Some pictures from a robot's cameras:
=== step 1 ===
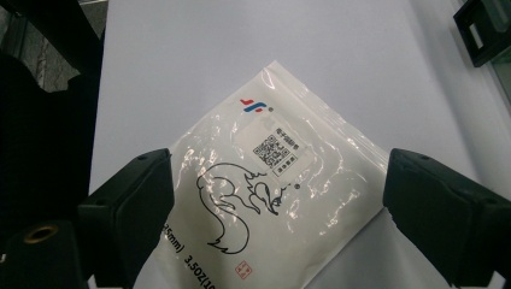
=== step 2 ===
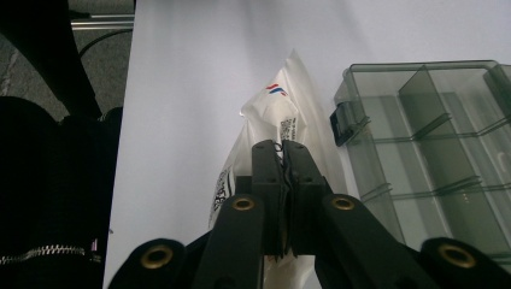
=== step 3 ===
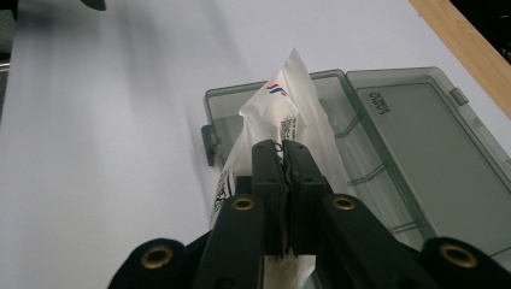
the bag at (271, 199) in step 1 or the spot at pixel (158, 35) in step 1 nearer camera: The bag at (271, 199) in step 1
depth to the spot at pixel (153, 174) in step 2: 20 cm
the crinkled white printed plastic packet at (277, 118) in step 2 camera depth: 9 cm
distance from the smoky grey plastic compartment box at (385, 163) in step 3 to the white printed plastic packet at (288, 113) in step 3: 15 cm
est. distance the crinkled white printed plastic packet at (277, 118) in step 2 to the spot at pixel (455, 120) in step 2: 23 cm
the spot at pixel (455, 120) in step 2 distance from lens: 24 cm
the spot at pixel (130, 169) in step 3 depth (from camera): 22 cm
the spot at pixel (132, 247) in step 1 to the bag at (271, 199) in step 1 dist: 5 cm
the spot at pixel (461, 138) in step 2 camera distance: 23 cm
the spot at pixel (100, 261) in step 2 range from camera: 19 cm
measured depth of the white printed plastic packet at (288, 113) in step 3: 9 cm
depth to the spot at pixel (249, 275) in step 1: 9 cm
